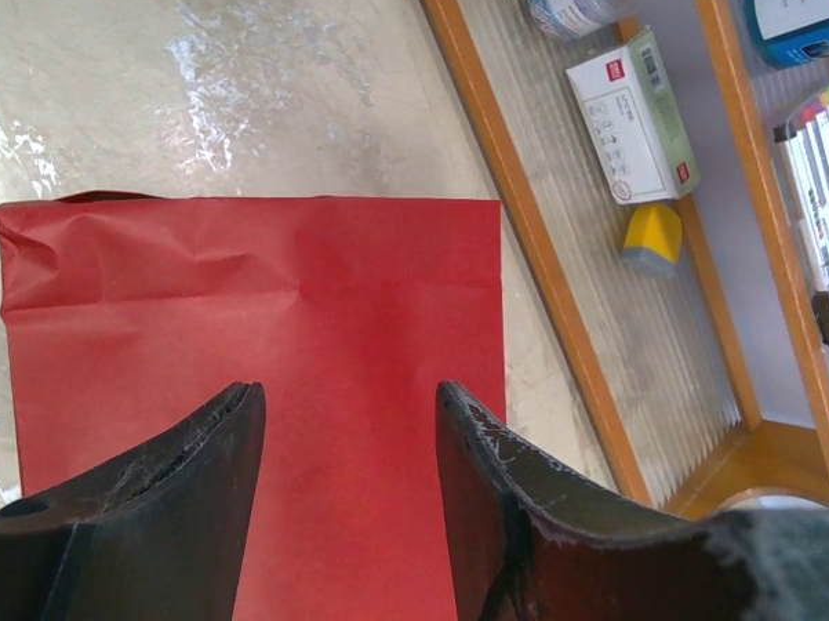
Prompt: To get to the red paper located at (323, 297), must the white box located at (620, 82) move right or left in the picture? Answer in JSON.
Response: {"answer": "left"}

Prompt: To land on the red paper located at (323, 297), should the white box located at (620, 82) move up or down on screen? Answer in JSON.
Response: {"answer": "down"}

Prompt: Quick one: is the white box located at (620, 82) farther from the lens than the red paper located at (323, 297), or closer? Answer in JSON.
Response: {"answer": "farther"}

